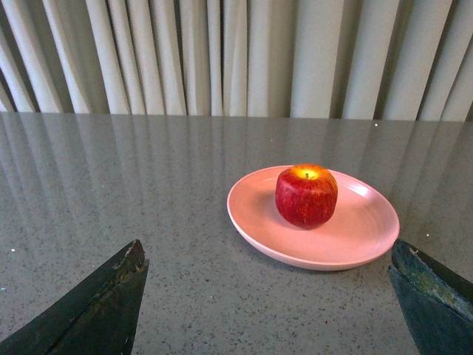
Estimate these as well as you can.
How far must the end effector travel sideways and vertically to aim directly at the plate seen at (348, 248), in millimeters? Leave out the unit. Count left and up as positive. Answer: [-111, -148]
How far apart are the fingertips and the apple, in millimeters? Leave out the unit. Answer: 211
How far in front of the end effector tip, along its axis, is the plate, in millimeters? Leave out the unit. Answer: 158
